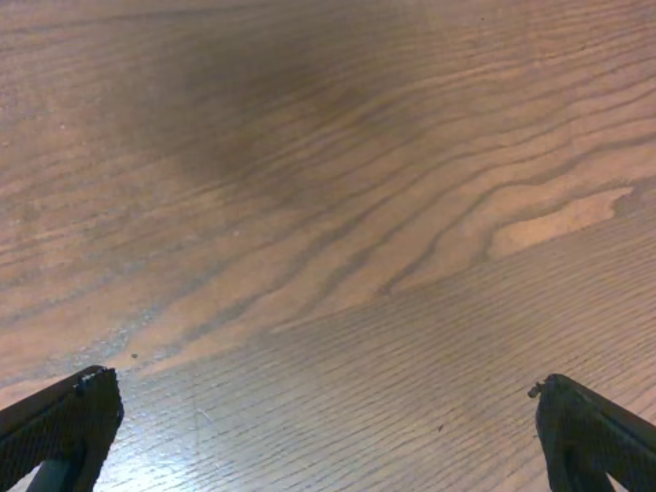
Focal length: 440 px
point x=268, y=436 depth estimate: 24.8 cm
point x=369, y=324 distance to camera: 26.5 cm
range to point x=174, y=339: 24.2 cm
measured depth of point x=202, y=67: 25.7 cm
